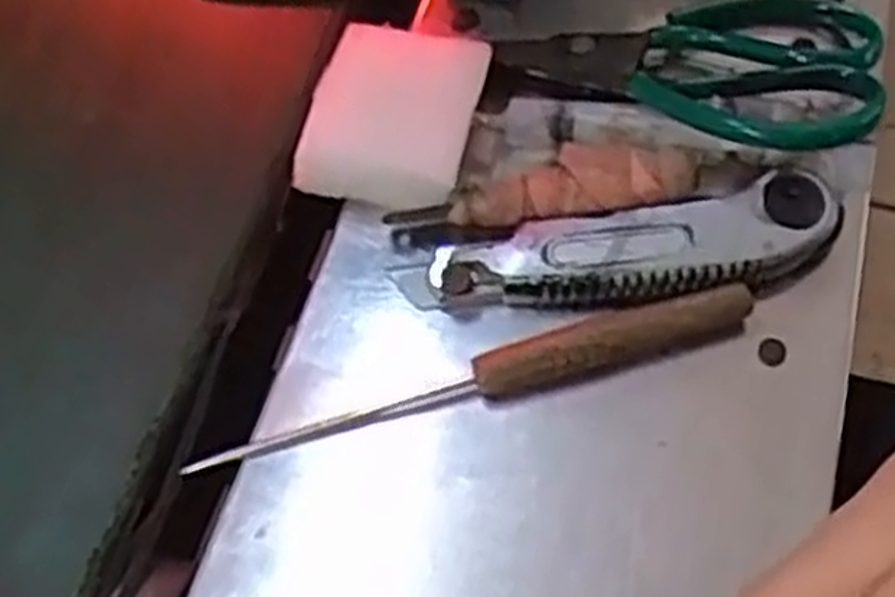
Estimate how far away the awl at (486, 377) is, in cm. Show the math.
Edges: (180, 472), (752, 308)
Physical span parallel to the image plane: about 20.8 cm
Span in pixels = sqrt((752 - 180)^2 + (472 - 308)^2) = 595 px
Focal length: about 1140 px
Distance from the camera = focal length * physical span / span in pixels = 1140 * 20.8 / 595 = 39.9 cm
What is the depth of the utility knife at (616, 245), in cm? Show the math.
Edges: (414, 306), (844, 207)
Physical span parallel to the image plane: about 16.4 cm
Span in pixels = sqrt((844 - 414)^2 + (306 - 207)^2) = 441 px
Distance from the camera = focal length * physical span / span in pixels = 1140 * 16.4 / 441 = 42.4 cm
